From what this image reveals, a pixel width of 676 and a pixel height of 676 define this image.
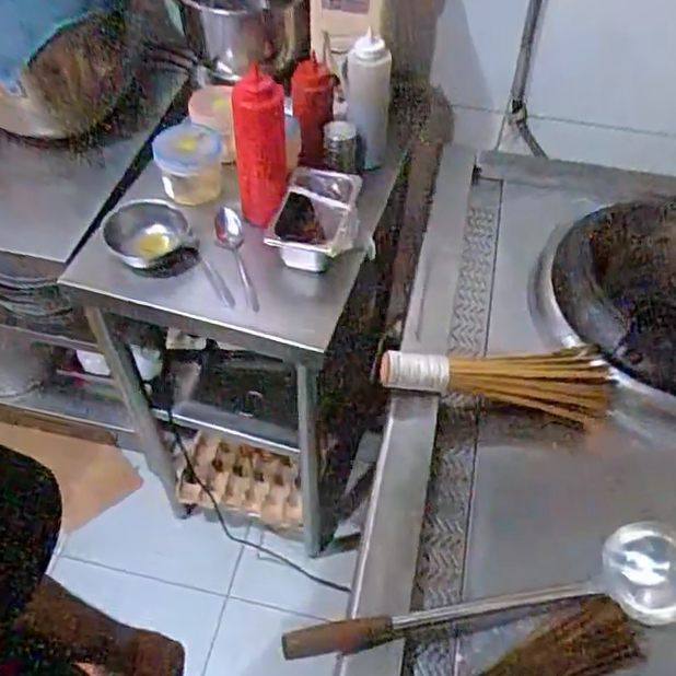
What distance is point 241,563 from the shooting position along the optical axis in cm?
157.2

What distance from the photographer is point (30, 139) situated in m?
1.167

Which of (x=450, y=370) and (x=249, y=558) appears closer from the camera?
(x=450, y=370)

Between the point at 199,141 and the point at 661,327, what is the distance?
0.766 m

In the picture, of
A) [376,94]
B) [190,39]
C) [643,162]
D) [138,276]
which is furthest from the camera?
[643,162]

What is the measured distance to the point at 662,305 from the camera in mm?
1018

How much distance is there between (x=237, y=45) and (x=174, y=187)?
0.280 m

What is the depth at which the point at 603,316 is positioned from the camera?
1042 millimetres

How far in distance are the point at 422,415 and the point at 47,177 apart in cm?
77.6

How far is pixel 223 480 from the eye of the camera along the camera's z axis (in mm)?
1576

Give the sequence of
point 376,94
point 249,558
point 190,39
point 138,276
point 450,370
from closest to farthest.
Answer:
point 450,370, point 138,276, point 376,94, point 190,39, point 249,558

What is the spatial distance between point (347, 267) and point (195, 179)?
299 millimetres

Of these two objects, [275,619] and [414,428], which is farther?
[275,619]

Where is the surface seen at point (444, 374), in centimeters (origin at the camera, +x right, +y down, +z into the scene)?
(14.2, 4.9, 89.5)

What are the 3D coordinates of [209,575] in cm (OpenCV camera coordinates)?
(-30.0, 55.6, 156.7)

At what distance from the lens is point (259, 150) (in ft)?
3.582

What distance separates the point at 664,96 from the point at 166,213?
1.014 meters

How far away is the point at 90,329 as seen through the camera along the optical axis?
4.218ft

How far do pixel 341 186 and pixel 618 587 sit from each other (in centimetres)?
65.4

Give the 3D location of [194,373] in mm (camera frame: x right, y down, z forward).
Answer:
(-300, 74, 1397)

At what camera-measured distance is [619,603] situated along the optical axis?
77.4cm

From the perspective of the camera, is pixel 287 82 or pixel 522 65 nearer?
pixel 287 82

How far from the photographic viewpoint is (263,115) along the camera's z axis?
107.8 cm
